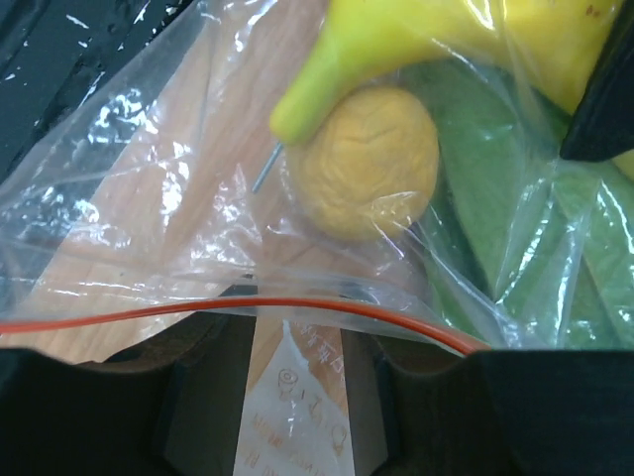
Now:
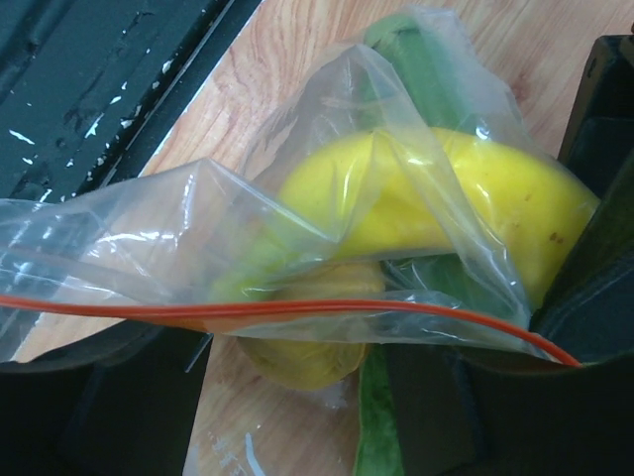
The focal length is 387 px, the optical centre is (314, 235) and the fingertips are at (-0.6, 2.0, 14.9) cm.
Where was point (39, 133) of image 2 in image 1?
[92, 18]
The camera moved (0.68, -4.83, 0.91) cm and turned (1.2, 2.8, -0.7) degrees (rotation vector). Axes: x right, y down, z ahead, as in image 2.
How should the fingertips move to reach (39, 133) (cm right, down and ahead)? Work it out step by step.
In image 1: (92, 18)
Lens distortion: small
Corrected for the turn = (92, 18) rotated by (-1.2, -2.8, 0.7) degrees = (72, 19)
Parallax in y = 19 - 133 = -114 px
Pixels from centre = 19 - 235 = -216 px
Depth = (focal length * move down - pixels from centre * move ahead) / parallax = (387 * (-4.83) - (-216) * 0.91) / (-114) = (-1869.21 - (-196.56)) / (-114) = -1672.65 / (-114) = 14.7 cm
Right of the camera = (x - centre x) * depth / focal length = (39 - 314) * 14.7 / 387 = -10.4 cm
Down from the camera = (y - centre y) * depth / focal length = (133 - 235) * 14.7 / 387 = -3.9 cm
From the fingertips = (right, down, depth) - fingertips = (-10.4, -3.9, 14.7) - (-0.6, 2.0, 14.9) = (-9.8, -5.9, -0.2) cm
Between the fingers? no
